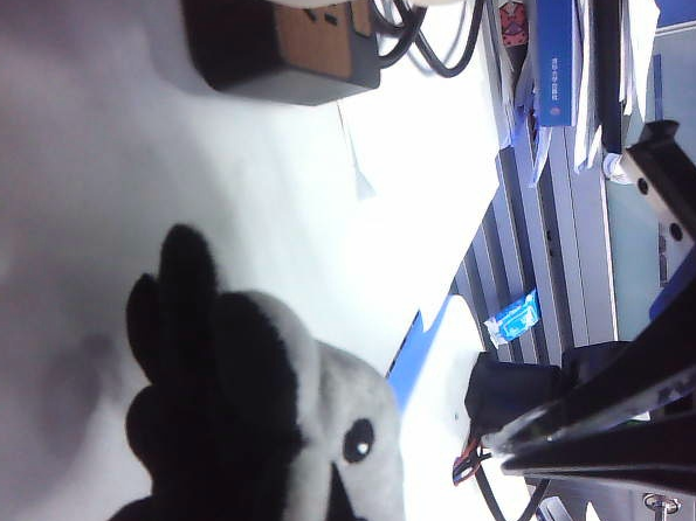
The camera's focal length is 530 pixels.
Taking depth into account, what's the distance between the octopus at (353, 401) and pixel (366, 123)?
(A) 31.3 centimetres (B) 19.9 centimetres
B
Which of the octopus at (353, 401) and pixel (591, 431) is at the front, depth-wise?
(A) the octopus at (353, 401) (B) pixel (591, 431)
A
How far back from the lens is pixel (173, 175)?
(A) 32.4 centimetres (B) 9.0 centimetres (C) 4.7 centimetres (D) 17.1 centimetres
D
For this image, determine the depth of pixel (50, 148).
(A) 13.7 centimetres (B) 9.8 centimetres
A
Which has the larger depth value, pixel (107, 341) or pixel (6, 200)?
(A) pixel (107, 341) (B) pixel (6, 200)
A
